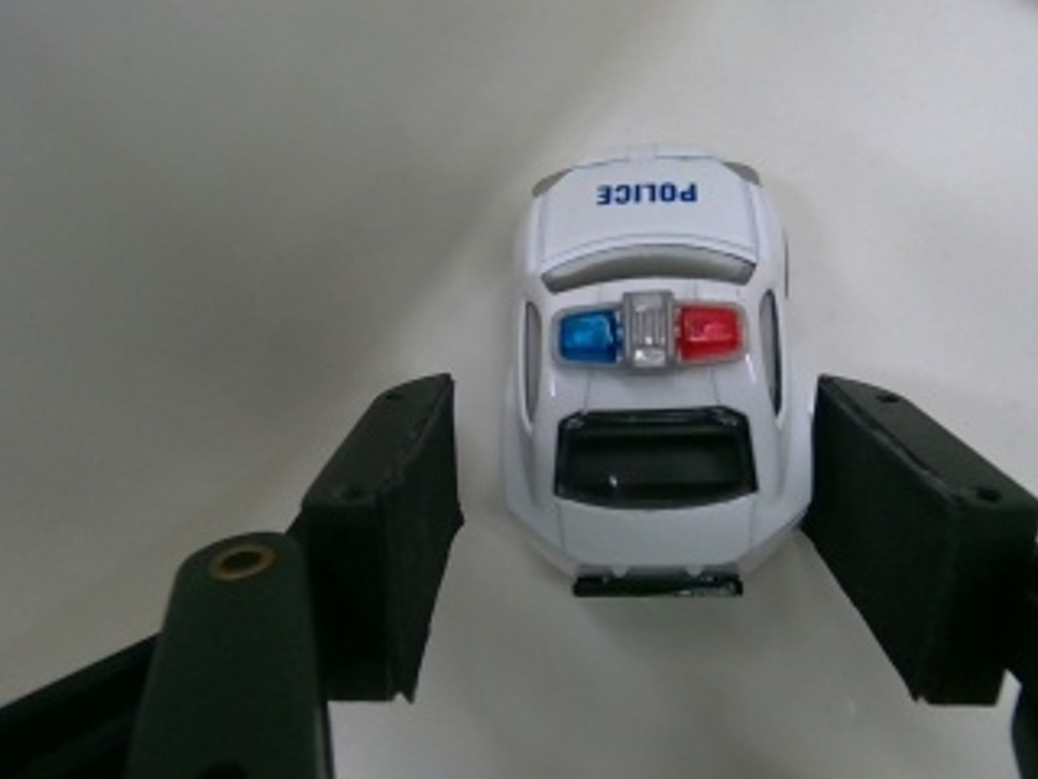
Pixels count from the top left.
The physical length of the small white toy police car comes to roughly 5.7 centimetres.
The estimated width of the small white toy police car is 3.3 centimetres.
